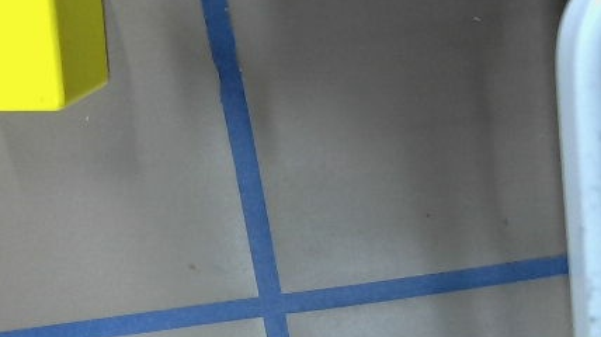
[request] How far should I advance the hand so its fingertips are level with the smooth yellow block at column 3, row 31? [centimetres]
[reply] Only counting the approach direction, the smooth yellow block at column 3, row 31 is forward of the fingertip plane by 6 cm.
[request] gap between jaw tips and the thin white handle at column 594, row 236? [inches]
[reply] Right now, the thin white handle at column 594, row 236 is 2 in from the gripper tips.
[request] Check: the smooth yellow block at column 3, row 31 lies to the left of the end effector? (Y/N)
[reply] Y
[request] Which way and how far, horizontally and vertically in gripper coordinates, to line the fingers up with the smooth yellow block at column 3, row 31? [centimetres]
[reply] The in-plane displacement from the gripper axis to the smooth yellow block at column 3, row 31 amounts to 12 cm to the left and 6 cm up.
